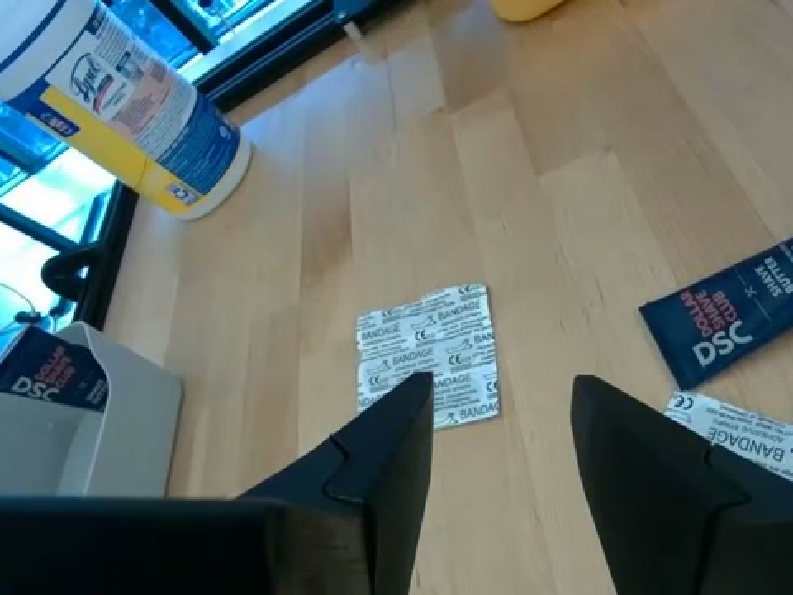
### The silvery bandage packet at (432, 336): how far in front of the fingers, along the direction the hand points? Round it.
19 centimetres

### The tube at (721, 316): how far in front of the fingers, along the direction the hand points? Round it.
12 centimetres

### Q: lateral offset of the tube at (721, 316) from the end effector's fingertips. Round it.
11 centimetres right

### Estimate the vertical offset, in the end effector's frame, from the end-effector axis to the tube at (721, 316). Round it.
3 centimetres down

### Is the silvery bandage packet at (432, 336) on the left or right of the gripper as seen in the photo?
left

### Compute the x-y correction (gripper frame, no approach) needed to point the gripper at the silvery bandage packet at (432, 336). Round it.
2 centimetres left; 7 centimetres down

